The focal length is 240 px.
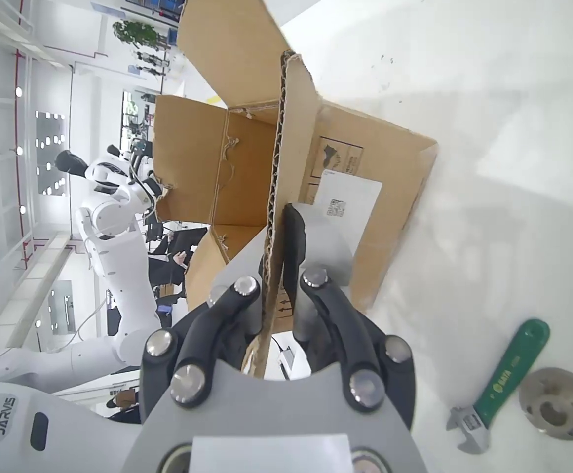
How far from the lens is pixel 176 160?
1.332 ft

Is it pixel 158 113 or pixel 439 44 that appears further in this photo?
pixel 158 113

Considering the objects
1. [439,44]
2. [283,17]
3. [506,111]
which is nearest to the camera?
[506,111]

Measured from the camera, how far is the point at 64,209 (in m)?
5.81

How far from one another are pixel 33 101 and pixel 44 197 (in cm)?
228.0

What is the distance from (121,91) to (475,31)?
24.814ft

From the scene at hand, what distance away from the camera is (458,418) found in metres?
0.23

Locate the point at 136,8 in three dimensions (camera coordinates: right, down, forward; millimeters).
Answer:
(-2985, -4545, 4075)

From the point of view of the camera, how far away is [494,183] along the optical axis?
21.7 cm

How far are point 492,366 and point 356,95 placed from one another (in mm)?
387

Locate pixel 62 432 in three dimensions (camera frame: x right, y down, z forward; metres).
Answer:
(-0.353, 0.311, 0.337)

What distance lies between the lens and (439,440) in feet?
0.83

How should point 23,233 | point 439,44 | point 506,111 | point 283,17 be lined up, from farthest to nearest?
1. point 23,233
2. point 283,17
3. point 439,44
4. point 506,111

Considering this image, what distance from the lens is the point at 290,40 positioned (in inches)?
20.81

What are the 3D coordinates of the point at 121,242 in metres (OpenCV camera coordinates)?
(-0.374, 0.015, 0.513)

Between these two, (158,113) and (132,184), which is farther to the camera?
(132,184)

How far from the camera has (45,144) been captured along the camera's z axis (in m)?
5.11

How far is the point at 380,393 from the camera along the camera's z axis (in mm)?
57

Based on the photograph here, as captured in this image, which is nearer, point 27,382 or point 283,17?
point 27,382

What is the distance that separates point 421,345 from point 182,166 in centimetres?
45.1

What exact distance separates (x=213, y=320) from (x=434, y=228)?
274mm

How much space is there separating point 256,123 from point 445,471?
556 mm

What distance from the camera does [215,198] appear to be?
0.45 metres
